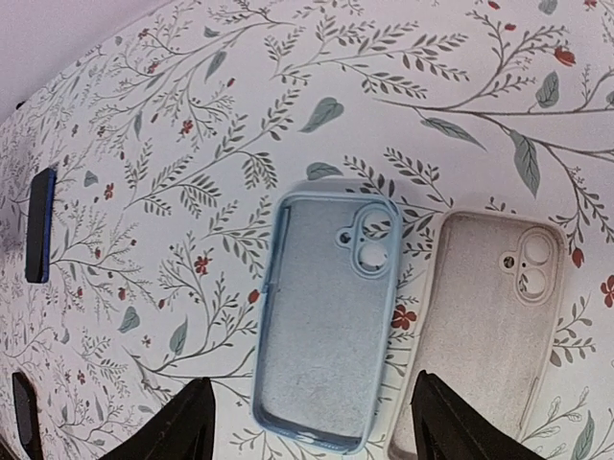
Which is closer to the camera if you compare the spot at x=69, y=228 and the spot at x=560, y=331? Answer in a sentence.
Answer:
Comparing the spot at x=69, y=228 with the spot at x=560, y=331, the nearer to the camera is the spot at x=560, y=331.
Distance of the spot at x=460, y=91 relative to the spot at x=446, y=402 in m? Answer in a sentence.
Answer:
The actual distance between the spot at x=446, y=402 and the spot at x=460, y=91 is close to 0.173 m.
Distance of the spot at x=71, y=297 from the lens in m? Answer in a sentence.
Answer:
The spot at x=71, y=297 has a depth from the camera of 0.282 m.
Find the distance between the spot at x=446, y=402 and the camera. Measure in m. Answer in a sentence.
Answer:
The distance from the camera to the spot at x=446, y=402 is 0.072 m.
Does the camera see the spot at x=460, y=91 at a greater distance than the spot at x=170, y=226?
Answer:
no
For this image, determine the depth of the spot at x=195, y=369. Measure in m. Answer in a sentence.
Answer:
The camera is separated from the spot at x=195, y=369 by 0.212 m.
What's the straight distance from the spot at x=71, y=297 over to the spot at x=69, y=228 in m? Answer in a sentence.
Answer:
A straight line from the spot at x=71, y=297 to the spot at x=69, y=228 would be 0.076 m long.
